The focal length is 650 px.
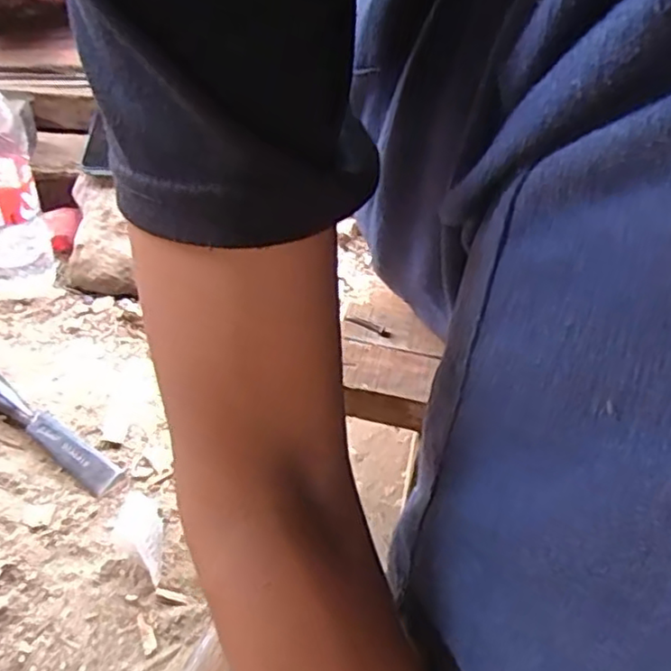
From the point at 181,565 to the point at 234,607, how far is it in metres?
0.27

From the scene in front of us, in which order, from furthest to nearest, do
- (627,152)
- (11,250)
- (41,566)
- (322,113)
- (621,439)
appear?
(11,250)
(41,566)
(322,113)
(621,439)
(627,152)

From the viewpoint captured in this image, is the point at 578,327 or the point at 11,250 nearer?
the point at 578,327

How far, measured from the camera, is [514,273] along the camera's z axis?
0.518ft

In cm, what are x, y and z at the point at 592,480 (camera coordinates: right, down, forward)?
(5.7, 3.2, 15.1)

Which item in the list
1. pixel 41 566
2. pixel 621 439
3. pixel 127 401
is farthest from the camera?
pixel 127 401

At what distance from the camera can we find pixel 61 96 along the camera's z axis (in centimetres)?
73.6

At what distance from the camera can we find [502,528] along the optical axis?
0.18m

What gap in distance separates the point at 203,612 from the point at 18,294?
1.231 feet

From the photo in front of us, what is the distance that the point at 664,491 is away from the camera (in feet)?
0.44

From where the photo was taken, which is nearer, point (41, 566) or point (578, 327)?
point (578, 327)

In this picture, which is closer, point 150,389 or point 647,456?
point 647,456

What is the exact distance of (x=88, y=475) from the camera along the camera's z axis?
485mm

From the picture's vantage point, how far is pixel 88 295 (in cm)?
63.2

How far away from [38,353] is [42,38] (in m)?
0.53

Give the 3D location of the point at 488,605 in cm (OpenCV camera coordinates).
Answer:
(4.5, 8.0, 19.7)

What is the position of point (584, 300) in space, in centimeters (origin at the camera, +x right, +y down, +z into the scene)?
(5.1, -0.7, 13.8)

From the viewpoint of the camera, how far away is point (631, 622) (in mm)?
154

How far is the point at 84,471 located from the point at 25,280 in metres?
0.25

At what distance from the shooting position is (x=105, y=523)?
0.47 m

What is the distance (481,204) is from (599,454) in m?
0.07

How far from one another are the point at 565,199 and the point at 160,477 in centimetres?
42.0

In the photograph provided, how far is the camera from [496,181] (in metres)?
0.16
